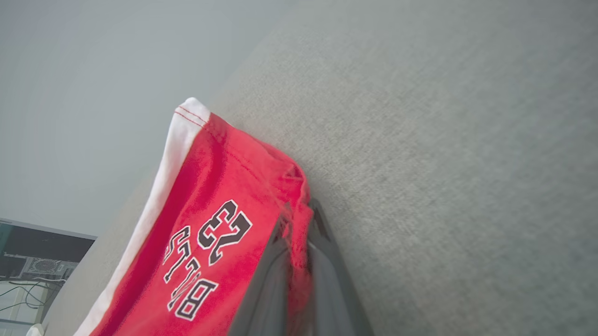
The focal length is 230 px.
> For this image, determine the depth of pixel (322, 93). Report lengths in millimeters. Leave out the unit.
137
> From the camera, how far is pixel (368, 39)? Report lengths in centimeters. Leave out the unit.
13
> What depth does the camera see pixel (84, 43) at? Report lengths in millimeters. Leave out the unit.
401
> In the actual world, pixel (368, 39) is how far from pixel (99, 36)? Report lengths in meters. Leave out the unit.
0.52
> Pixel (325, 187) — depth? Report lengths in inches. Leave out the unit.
4
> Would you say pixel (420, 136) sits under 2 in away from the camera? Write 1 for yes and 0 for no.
0
